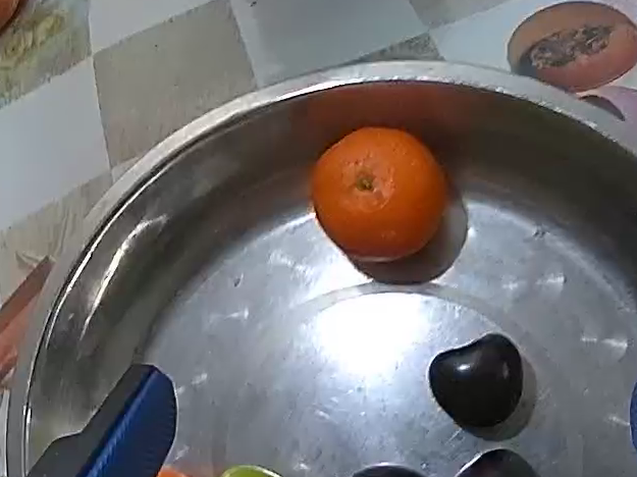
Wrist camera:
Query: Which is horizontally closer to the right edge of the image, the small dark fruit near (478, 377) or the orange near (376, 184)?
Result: the small dark fruit
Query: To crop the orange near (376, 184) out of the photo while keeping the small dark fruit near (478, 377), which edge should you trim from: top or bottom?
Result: top
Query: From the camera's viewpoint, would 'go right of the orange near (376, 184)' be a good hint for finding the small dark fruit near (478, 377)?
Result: yes
